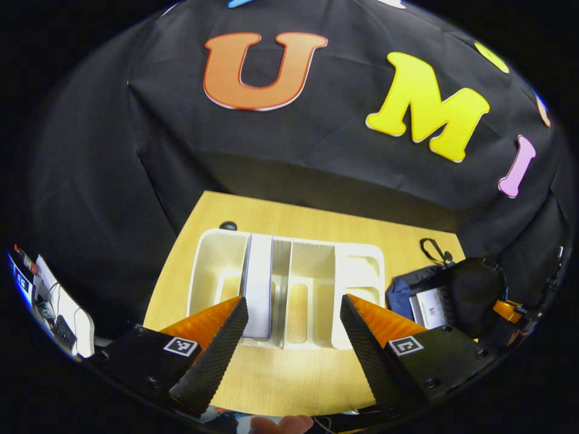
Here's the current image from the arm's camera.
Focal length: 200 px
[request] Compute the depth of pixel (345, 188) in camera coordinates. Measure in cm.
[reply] ~55.8 cm.
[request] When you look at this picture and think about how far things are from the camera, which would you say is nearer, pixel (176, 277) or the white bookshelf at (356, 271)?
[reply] The white bookshelf at (356, 271).
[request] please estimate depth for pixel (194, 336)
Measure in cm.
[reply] ~7.6 cm.
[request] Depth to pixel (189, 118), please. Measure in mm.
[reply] ~395 mm.
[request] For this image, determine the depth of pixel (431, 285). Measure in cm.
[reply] ~43.0 cm.
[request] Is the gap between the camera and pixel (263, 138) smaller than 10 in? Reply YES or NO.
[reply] NO.
